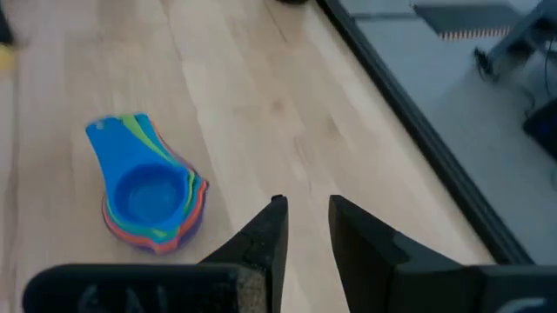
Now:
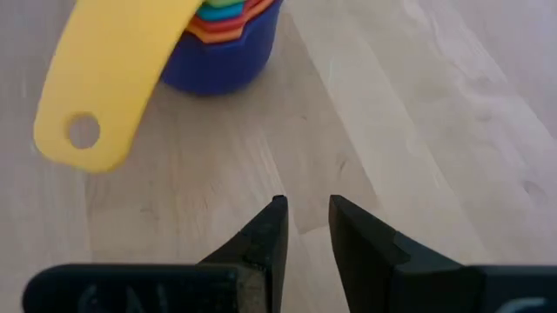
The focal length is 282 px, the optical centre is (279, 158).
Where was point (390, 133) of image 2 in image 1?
hidden
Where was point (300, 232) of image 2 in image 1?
out of view
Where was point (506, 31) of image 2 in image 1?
[353, 188]
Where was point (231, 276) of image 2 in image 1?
on the gripper
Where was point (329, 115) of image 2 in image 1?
hidden
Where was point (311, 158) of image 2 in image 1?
hidden
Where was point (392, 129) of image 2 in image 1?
hidden
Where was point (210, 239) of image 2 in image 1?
out of view
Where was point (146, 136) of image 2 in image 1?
hidden
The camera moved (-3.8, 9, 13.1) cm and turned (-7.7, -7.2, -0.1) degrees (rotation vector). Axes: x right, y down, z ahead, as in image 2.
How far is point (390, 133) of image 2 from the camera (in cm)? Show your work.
Same point in image 1: hidden, so can't triangulate
Depth: about 16.7 cm
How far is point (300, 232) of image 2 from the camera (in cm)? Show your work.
Same point in image 1: out of view, so can't triangulate
Depth: about 13.7 cm
